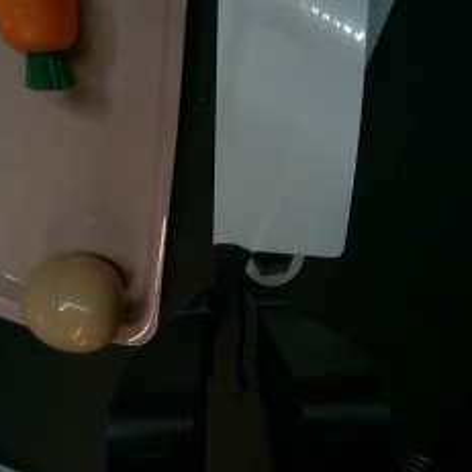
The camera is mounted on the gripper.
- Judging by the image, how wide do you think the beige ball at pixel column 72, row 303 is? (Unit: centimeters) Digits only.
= 5.3
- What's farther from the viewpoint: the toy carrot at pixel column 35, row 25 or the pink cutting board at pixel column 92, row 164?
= pink cutting board
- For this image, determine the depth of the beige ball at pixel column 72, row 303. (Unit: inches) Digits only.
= 6.4
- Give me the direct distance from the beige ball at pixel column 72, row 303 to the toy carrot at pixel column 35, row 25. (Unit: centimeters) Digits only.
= 9.4
